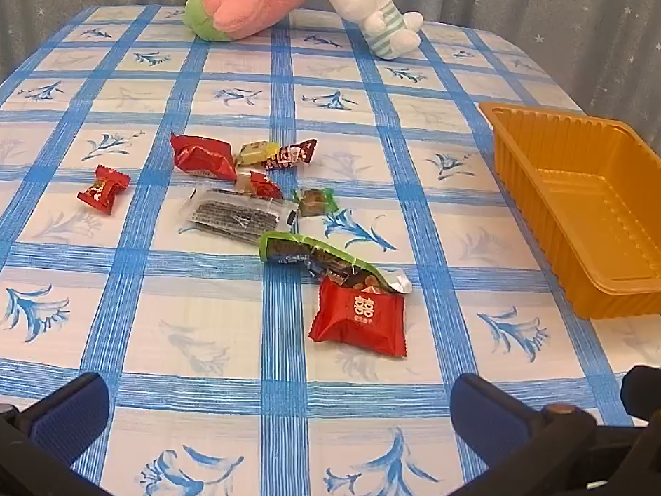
Depth comparison of the orange tray at column 627, row 241 and the small red candy at column 362, row 317: the farther is the orange tray.
Edge to edge, the small red candy at column 362, row 317 spans 0.037 m.
As far as I can tell, the red packet at column 198, row 156 is 0.443 m from the camera.
